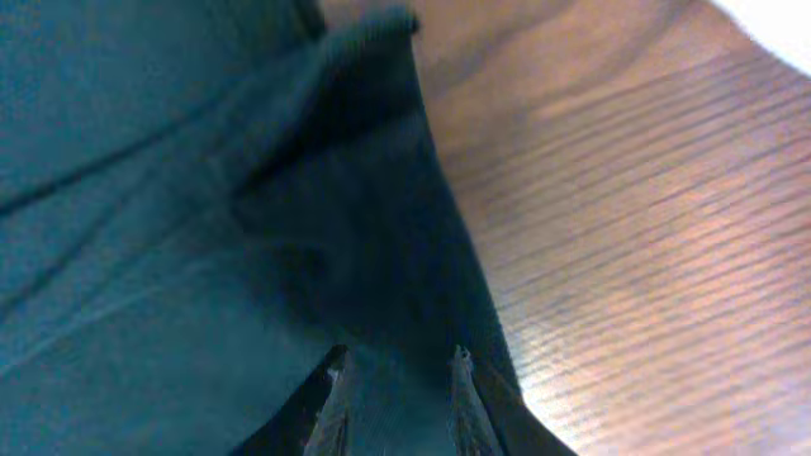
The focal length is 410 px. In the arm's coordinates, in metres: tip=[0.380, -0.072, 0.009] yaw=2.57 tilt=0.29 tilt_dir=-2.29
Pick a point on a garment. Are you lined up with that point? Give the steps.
Garment: pixel (235, 236)
Where the gripper would land: (398, 348)
Offset right in the picture ≈ -0.040 m
Offset up in the picture ≈ 0.031 m
Picture right, in the arm's axes = (cos(yaw), sin(yaw)) = (cos(2.57), sin(2.57)) = (-0.841, 0.541)
Picture up, in the arm's axes = (-sin(yaw), cos(yaw)) = (-0.541, -0.841)
Move = offset right × picture right + offset up × picture up = -0.040 × (-0.841, 0.541) + 0.031 × (-0.541, -0.841) = (0.017, -0.048) m
New position = tip + move = (0.380, -0.072) + (0.017, -0.048) = (0.397, -0.120) m
Distance to move = √(0.017² + (-0.048)²) = 0.051 m
Lined up (within 0.02 m)? 0.051 ≥ 0.02, so no
